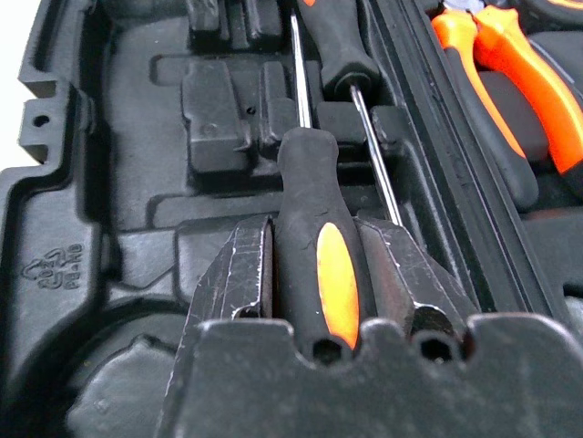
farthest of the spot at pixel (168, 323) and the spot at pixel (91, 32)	the spot at pixel (91, 32)
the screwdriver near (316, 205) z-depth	4 inches
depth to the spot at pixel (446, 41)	6 inches
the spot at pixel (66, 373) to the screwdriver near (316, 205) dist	3 inches
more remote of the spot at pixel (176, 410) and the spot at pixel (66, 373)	the spot at pixel (66, 373)
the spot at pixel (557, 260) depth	5 inches
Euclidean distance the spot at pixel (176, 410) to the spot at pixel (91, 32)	6 inches
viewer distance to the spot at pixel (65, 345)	4 inches
